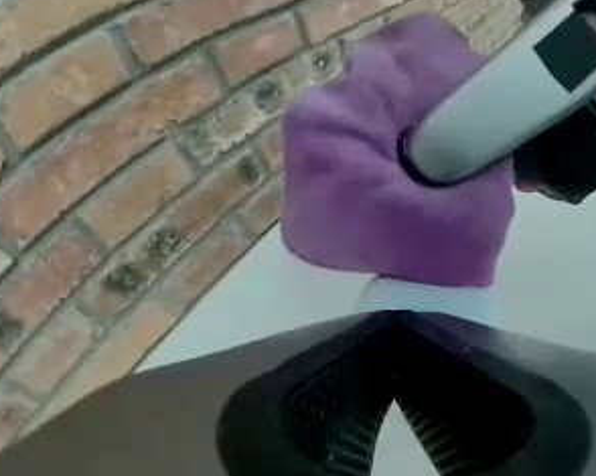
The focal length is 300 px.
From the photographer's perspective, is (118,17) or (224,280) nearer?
(118,17)

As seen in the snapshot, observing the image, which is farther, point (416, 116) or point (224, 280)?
point (224, 280)

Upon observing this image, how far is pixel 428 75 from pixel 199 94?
10.07 inches

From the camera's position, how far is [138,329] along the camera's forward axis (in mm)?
354

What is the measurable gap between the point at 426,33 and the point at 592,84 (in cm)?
7.7

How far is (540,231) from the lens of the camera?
0.949 ft

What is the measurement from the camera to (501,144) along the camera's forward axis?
0.08 meters

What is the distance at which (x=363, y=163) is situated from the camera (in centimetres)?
10.0

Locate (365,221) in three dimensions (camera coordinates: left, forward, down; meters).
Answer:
(-0.023, 0.106, -0.005)

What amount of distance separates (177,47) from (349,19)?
0.25 m

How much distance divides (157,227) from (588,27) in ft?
1.19

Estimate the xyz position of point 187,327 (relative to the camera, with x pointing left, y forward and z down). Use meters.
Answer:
(0.133, 0.382, 0.107)

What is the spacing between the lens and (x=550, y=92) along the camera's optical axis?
65 mm

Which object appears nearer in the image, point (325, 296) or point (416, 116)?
point (416, 116)

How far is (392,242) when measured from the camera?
105 millimetres

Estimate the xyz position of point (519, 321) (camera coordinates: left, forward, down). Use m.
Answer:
(-0.211, 0.257, 0.094)

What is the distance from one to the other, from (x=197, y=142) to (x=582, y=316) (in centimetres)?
43.1

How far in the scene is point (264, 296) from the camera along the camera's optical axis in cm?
37.5

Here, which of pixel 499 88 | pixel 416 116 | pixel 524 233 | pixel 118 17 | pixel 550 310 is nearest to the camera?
pixel 499 88

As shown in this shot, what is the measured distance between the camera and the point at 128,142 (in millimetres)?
270

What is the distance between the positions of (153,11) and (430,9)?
52.4 centimetres

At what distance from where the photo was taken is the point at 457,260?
0.10 m

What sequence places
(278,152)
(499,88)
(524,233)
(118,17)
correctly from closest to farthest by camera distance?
(499,88)
(118,17)
(524,233)
(278,152)
